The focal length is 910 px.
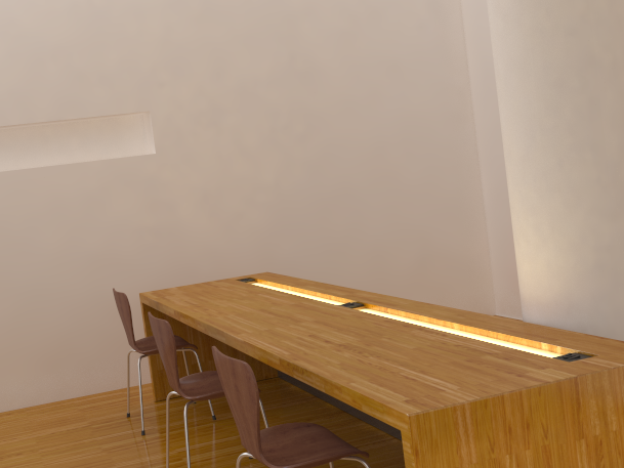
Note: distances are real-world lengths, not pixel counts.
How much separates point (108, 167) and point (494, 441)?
375 centimetres

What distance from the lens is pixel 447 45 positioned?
620 centimetres

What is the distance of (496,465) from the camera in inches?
83.5

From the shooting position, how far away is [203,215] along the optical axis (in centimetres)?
560

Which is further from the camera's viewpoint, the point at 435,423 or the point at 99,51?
the point at 99,51

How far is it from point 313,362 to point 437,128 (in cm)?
375

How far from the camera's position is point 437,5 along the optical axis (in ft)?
20.2

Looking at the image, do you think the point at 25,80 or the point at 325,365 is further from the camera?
the point at 25,80

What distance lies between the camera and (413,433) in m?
2.04

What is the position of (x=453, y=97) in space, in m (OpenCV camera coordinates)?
(0.96, -0.93, 6.23)

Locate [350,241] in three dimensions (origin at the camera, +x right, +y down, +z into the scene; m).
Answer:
(0.25, 0.05, 5.97)

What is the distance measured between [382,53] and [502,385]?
4.14m

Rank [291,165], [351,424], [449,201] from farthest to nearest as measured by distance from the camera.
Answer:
1. [449,201]
2. [291,165]
3. [351,424]

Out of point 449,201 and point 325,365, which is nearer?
point 325,365

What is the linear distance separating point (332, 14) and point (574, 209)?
3.47m

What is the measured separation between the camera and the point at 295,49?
5798mm

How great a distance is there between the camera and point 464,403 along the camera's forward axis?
2085mm

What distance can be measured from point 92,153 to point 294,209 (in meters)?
1.32

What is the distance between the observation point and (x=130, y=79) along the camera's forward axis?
5415mm

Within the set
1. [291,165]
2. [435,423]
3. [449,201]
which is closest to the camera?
[435,423]

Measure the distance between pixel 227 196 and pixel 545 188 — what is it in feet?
10.2

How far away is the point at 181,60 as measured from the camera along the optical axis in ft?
18.1

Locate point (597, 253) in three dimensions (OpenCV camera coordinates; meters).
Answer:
(0.85, 0.06, 2.76)
